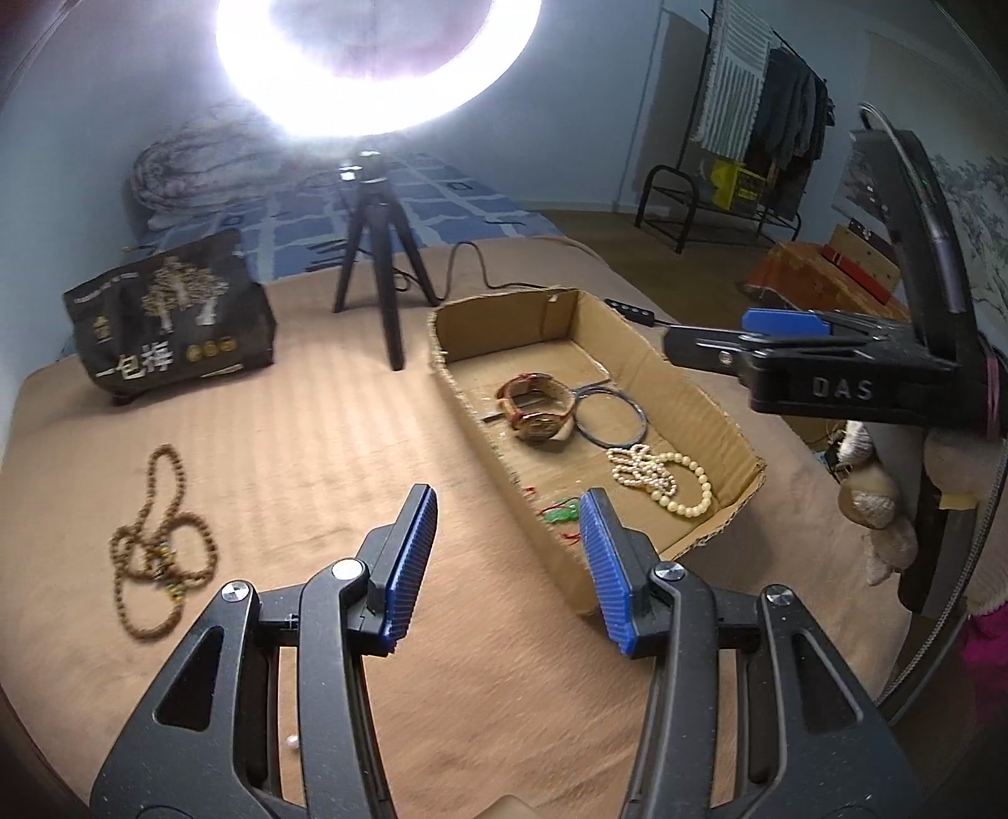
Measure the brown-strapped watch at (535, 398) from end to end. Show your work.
Real span ~ 5.9 cm
Opposite edges: (522, 373), (555, 435)
Span in pixels = sqrt((555 - 522)**2 + (435 - 373)**2) = 70 px
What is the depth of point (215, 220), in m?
0.666
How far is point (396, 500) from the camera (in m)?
0.259
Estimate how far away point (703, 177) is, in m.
1.786
